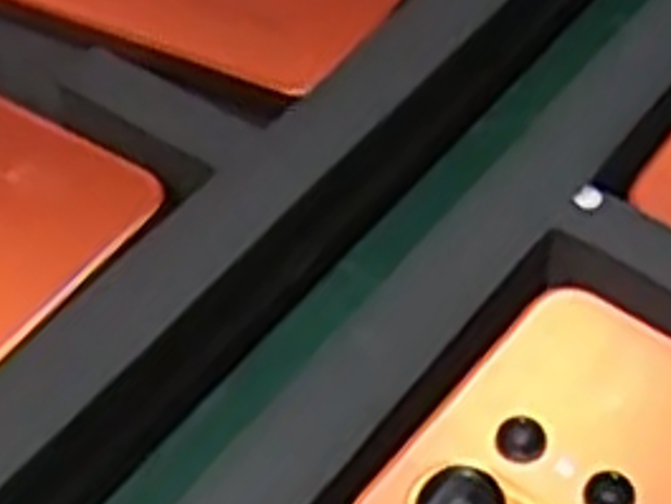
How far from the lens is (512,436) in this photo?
29.0 cm

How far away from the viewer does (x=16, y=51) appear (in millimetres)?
369

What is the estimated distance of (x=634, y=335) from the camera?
306 millimetres

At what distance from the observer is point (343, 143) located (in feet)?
1.072

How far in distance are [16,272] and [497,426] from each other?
0.106m

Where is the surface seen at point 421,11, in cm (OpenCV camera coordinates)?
(2.0, -5.7, 35.5)

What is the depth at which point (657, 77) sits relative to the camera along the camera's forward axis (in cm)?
34.4

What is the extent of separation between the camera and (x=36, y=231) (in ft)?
1.069

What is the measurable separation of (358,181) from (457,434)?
0.065 m

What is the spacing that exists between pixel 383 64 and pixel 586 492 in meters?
0.116

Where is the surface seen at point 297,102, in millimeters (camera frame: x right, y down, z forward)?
(-9, -35, 346)

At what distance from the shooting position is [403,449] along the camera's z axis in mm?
284

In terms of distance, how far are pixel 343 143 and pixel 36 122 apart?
7.4 cm

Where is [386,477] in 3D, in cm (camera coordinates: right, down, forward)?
(1.0, 4.2, 28.2)

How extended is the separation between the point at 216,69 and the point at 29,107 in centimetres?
4.4

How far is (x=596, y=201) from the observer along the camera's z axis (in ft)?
1.017

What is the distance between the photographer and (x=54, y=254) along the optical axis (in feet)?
1.052

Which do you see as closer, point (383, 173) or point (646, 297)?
point (646, 297)

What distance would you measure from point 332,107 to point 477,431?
88 mm

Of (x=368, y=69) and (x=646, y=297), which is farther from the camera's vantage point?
(x=368, y=69)
